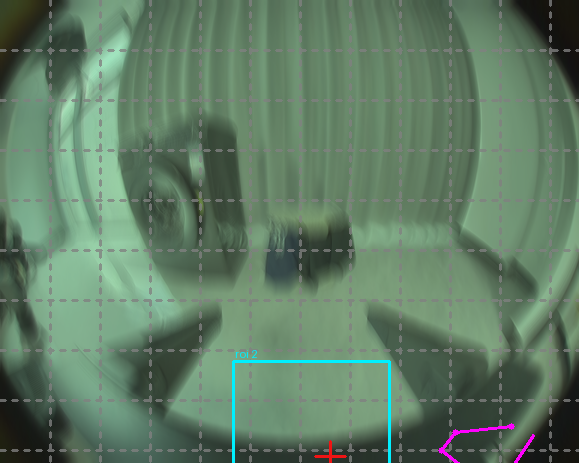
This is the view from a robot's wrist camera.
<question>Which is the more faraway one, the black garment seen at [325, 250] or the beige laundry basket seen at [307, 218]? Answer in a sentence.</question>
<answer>As for the black garment seen at [325, 250] and the beige laundry basket seen at [307, 218], the farther away is the beige laundry basket.</answer>
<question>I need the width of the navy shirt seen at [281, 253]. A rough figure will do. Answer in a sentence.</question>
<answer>Measured across, the navy shirt seen at [281, 253] comes to 141 mm.</answer>
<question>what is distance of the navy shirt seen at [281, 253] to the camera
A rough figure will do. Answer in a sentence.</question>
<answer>The distance between the lens and the navy shirt seen at [281, 253] is 669 mm.</answer>
